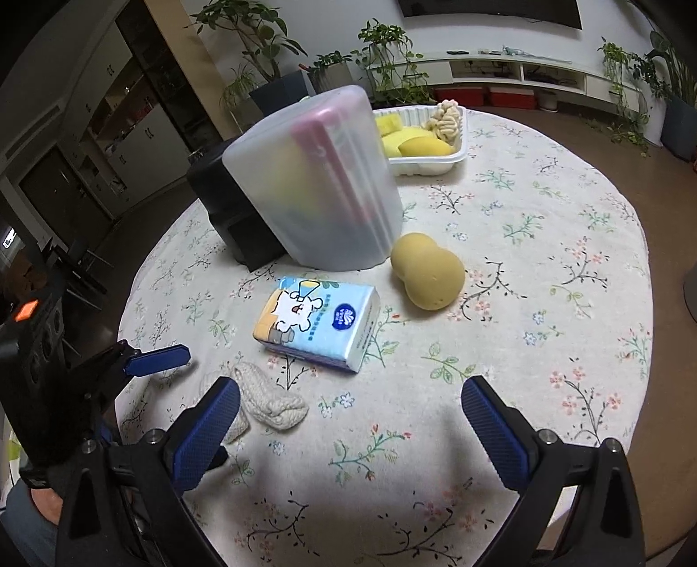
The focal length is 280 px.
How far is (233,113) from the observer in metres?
1.953

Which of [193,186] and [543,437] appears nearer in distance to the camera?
[543,437]

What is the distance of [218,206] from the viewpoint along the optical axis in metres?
0.223

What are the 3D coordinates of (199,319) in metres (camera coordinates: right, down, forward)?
(-0.151, 0.035, 0.246)

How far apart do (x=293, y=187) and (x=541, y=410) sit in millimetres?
204

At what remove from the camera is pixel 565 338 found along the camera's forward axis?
0.129 m

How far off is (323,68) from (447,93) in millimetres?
849

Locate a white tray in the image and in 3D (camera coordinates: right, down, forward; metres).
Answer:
(456, 159), at (0.103, -0.121, 0.230)

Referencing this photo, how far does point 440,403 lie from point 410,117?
0.404 meters

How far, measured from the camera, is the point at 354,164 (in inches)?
6.32

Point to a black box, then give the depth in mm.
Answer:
(228, 201), 220 mm

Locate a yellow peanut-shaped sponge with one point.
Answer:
(429,273)

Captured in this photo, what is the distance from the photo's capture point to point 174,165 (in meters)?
2.383

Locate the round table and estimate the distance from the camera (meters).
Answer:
[572, 304], 0.140 meters

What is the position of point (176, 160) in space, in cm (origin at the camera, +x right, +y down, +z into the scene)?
(-186.0, -136.9, 232.9)

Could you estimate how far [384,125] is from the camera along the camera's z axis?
315mm

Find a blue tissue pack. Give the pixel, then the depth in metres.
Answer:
(318, 324), 0.164 metres

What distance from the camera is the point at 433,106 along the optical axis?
1.133 feet

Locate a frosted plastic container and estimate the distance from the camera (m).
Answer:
[322,188], 0.166 m

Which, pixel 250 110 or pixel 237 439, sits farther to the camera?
pixel 250 110

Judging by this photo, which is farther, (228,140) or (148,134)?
(148,134)

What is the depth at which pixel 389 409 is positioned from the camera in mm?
143

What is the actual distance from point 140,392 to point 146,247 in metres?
2.175
